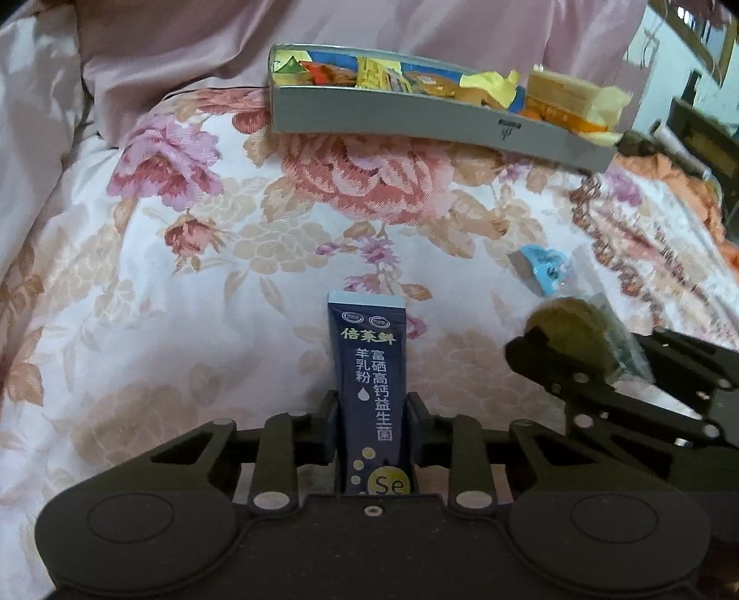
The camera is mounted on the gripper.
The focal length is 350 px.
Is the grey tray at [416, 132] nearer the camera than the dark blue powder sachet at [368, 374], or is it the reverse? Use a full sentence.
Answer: Of the grey tray at [416, 132] and the dark blue powder sachet at [368, 374], the one in front from the camera's view is the dark blue powder sachet.
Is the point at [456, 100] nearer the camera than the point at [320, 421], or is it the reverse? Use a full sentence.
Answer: Of the point at [456, 100] and the point at [320, 421], the one in front from the camera's view is the point at [320, 421].
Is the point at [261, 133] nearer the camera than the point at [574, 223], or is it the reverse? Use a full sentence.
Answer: Of the point at [261, 133] and the point at [574, 223], the one in front from the camera's view is the point at [261, 133].
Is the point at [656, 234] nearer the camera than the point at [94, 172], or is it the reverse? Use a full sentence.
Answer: Of the point at [656, 234] and the point at [94, 172], the one in front from the camera's view is the point at [94, 172].
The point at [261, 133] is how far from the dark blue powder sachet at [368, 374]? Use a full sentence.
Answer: The distance from the dark blue powder sachet at [368, 374] to the point at [261, 133] is 203 mm.
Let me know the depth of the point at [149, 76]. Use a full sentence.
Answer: Along the camera's viewing axis, the point at [149, 76] is 233 mm out.
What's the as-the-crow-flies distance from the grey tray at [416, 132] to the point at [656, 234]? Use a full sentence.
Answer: Between the grey tray at [416, 132] and the point at [656, 234], the distance is 373 mm.
